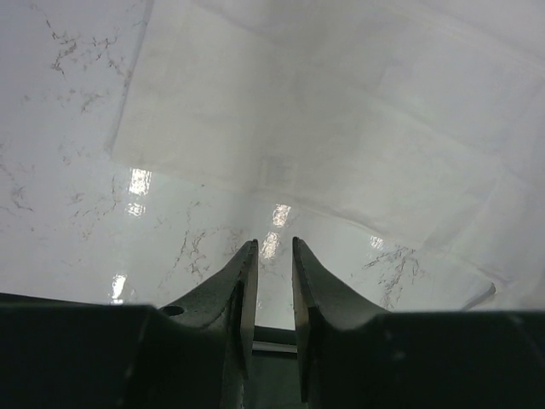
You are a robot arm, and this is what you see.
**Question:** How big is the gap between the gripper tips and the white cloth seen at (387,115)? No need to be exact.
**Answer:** Around 7 inches.

